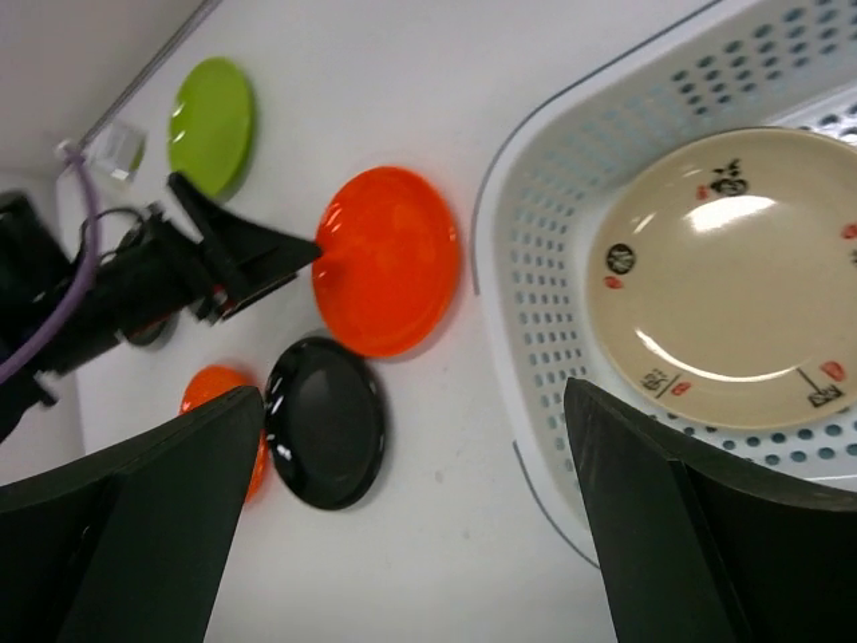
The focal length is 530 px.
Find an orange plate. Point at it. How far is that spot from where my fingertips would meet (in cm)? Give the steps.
Where the fingertips would meet: at (412, 394), depth ≈ 14.9 cm
Orange plate: at (384, 275), depth ≈ 43.1 cm
Forward = object depth − fingertip depth = 43.1 − 14.9 = 28.2 cm
Right of the fingertips ≈ -3.2 cm
Down from the fingertips ≈ -6.0 cm
Total distance = √(forward² + right² + down²) = √(28.2² + (-3.2)² + (-6.0)²) = 29.0 cm
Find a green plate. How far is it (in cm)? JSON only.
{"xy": [212, 117], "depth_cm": 57.4}
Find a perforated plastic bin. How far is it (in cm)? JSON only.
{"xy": [739, 63], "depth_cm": 24.3}
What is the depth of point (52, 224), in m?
0.856
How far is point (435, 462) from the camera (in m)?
0.406
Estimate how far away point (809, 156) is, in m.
0.258
